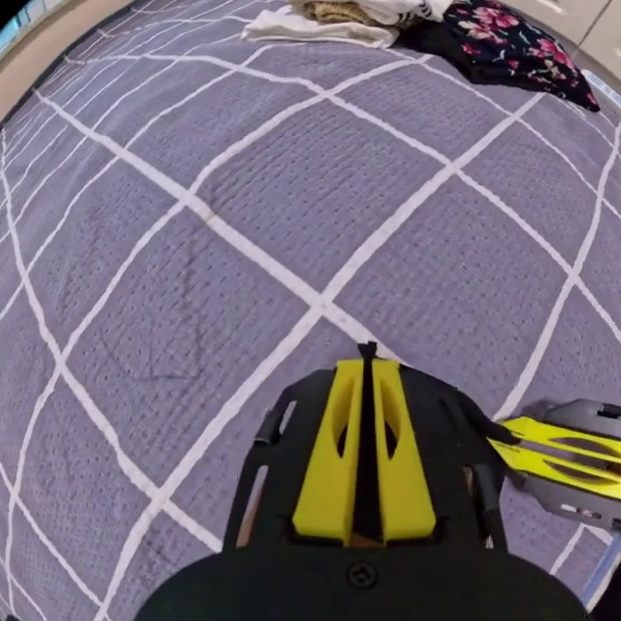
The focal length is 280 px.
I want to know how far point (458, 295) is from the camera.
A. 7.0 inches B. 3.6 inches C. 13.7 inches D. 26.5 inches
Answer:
A. 7.0 inches
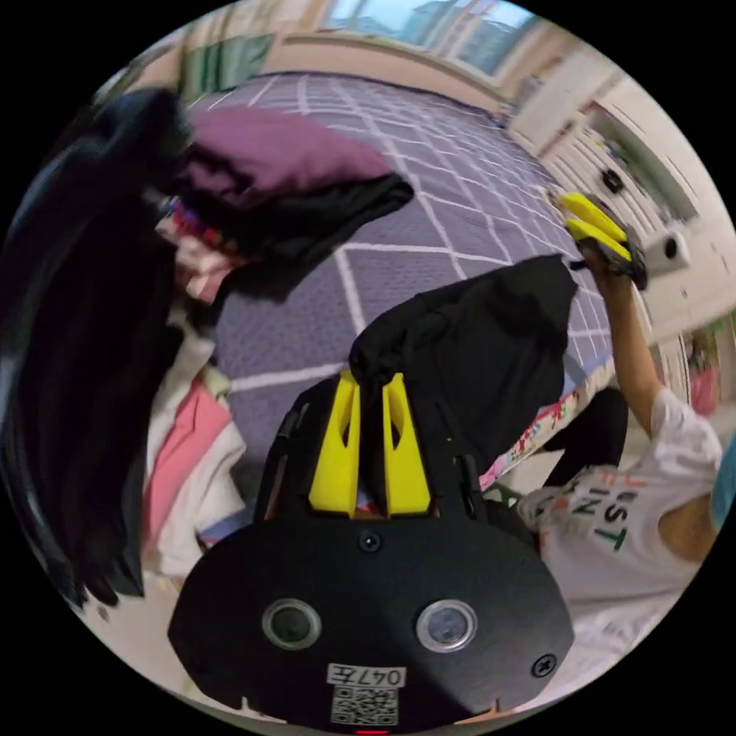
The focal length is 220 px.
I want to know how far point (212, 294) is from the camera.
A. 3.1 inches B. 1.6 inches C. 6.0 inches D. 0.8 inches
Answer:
C. 6.0 inches
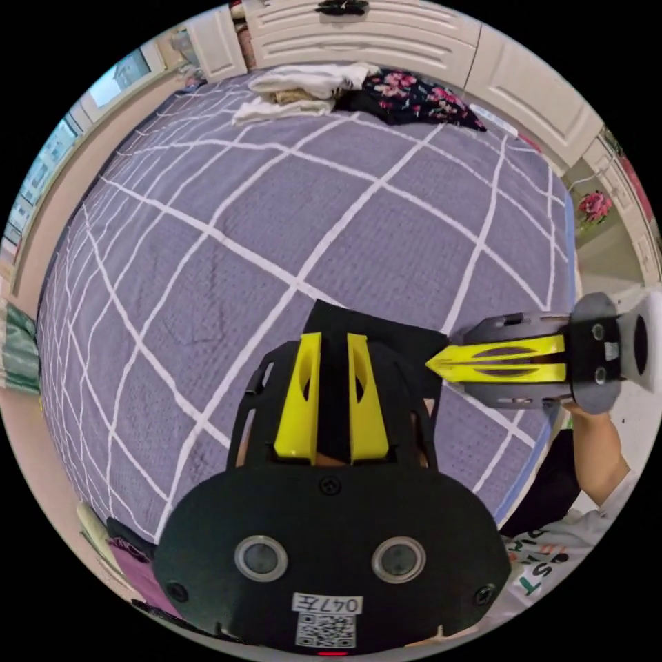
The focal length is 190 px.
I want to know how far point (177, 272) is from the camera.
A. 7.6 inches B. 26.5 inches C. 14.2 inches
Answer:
A. 7.6 inches
